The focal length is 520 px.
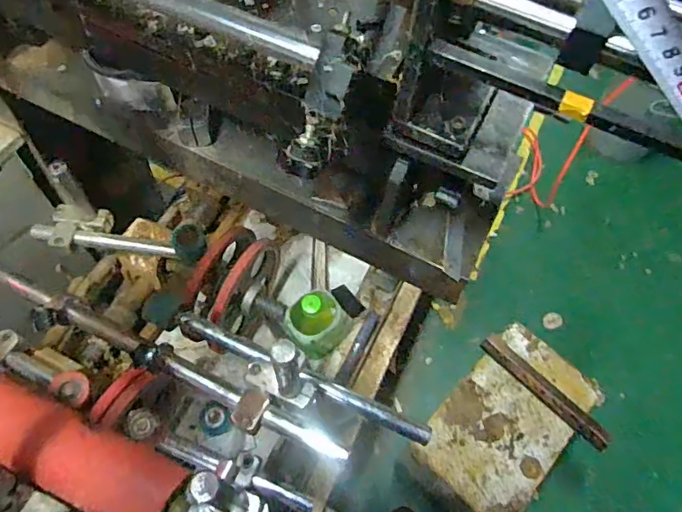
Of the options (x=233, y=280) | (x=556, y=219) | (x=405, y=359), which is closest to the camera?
(x=233, y=280)

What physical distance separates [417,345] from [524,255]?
538 millimetres

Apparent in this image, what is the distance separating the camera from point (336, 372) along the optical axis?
0.984 meters

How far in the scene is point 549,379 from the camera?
4.633ft

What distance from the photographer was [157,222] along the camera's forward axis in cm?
90.4

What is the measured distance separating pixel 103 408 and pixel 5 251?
354 mm

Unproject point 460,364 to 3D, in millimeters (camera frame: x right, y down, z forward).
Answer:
(395, 357, 1705)

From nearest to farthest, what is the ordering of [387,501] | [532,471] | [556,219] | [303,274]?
[303,274], [532,471], [387,501], [556,219]

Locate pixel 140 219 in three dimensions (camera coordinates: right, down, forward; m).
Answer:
(-0.342, -0.061, 0.892)

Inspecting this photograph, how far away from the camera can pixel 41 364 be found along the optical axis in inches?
29.62

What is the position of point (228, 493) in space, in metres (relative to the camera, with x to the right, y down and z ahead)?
(-0.120, 0.252, 0.556)

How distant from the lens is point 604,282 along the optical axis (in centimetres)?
179.0

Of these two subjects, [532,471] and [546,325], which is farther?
[546,325]

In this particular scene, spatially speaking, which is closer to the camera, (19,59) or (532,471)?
(19,59)

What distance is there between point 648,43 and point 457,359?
62.78 inches

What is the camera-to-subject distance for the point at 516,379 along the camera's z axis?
1.392 meters

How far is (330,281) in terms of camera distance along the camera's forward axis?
1.115m

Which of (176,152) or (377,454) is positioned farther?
(377,454)

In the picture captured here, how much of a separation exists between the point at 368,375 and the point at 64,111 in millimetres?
684

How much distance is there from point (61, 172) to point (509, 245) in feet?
5.011

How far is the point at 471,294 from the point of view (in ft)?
5.843

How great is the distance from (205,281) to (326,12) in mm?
469

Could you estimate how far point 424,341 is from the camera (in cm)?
169.2
